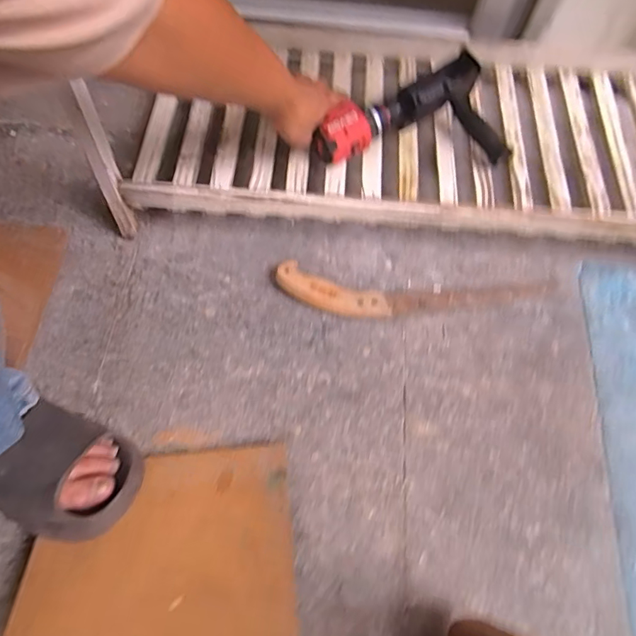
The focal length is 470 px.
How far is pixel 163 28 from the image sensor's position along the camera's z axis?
350mm

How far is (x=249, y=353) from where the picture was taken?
0.631 m

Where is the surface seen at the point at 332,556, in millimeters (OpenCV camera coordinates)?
(17, 271, 530)

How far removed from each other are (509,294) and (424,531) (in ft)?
1.143

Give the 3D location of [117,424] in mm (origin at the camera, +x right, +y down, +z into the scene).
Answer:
(-251, 133, 585)

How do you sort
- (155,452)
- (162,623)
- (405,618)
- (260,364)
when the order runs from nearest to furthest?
(162,623) → (405,618) → (155,452) → (260,364)

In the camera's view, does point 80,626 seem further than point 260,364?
No

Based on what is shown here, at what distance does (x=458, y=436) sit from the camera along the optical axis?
594 millimetres

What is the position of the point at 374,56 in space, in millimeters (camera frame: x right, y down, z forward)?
(96, -444, 793)

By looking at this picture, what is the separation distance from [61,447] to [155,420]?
0.115 metres

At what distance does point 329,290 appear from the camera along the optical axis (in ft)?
2.114

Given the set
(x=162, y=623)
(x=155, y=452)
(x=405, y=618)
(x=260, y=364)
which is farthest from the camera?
(x=260, y=364)

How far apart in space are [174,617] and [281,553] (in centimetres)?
11.0

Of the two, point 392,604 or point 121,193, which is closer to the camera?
point 392,604

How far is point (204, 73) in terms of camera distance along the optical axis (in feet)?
1.337

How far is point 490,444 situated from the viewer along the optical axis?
1.939ft

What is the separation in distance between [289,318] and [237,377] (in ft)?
0.358

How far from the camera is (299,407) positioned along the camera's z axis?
602mm

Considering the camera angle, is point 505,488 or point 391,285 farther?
point 391,285

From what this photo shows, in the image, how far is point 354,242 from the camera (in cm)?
71.5

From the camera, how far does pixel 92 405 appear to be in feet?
1.953

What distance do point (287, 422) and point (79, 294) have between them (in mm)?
351

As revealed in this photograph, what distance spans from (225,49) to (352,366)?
0.393m
